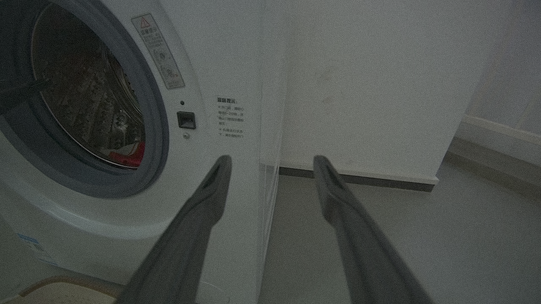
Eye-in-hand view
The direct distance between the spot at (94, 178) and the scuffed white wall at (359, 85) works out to 82.6 cm.
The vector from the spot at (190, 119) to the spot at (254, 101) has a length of 9.6 cm.
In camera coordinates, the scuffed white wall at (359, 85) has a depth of 77.1 cm.
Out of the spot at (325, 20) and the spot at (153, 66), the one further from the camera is the spot at (325, 20).
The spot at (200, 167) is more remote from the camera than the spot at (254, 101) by 7.4 cm.
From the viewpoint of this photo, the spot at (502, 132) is 110.1 cm away.
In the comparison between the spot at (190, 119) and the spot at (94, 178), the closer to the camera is the spot at (190, 119).
